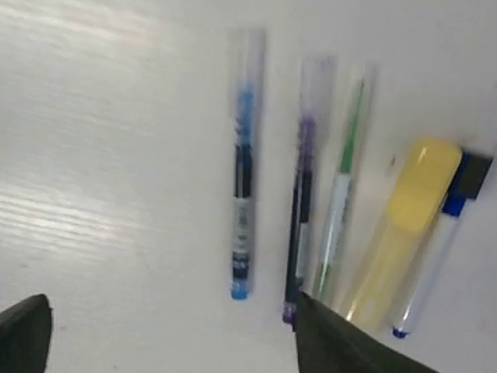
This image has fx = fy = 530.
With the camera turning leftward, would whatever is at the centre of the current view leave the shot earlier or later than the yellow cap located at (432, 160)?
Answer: later
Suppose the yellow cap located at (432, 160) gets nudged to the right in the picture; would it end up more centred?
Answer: no
